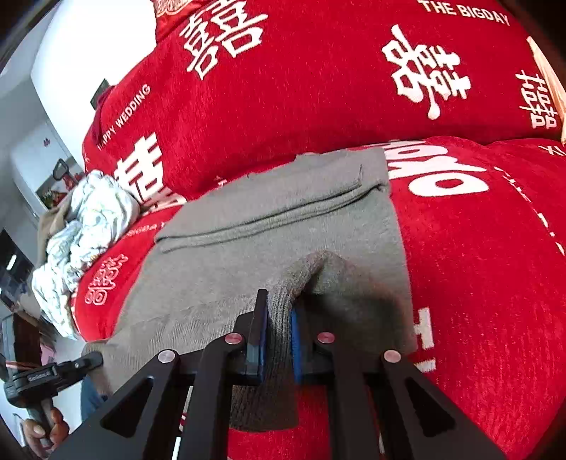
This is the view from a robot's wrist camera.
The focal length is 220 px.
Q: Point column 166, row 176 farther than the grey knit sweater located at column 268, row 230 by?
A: About 31.6 cm
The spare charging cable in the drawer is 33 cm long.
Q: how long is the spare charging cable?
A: 33 cm
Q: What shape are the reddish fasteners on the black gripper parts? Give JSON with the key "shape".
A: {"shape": "round"}
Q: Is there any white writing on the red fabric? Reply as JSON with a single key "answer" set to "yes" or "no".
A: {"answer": "yes"}
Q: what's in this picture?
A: A grey garment is spread out on red fabric printed with white characters, with black gripper parts in the foreground and a hand near another black device at the lower left.
